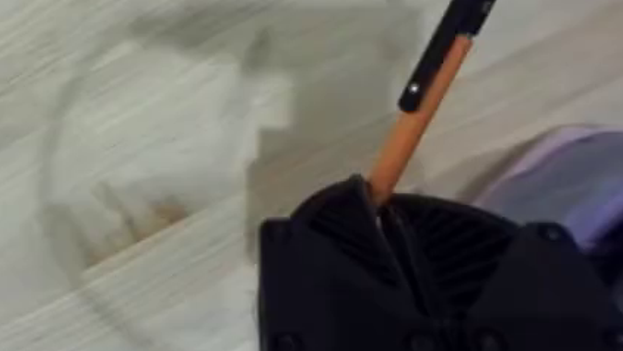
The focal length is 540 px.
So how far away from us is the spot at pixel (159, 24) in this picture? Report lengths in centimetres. 32 cm
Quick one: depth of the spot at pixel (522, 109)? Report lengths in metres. 0.35 m
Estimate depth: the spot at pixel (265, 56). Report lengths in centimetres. 33 cm
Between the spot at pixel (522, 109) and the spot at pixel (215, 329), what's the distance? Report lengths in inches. 9 in
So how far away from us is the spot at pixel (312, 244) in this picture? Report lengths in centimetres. 14 cm
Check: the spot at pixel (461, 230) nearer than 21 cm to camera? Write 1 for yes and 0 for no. 1
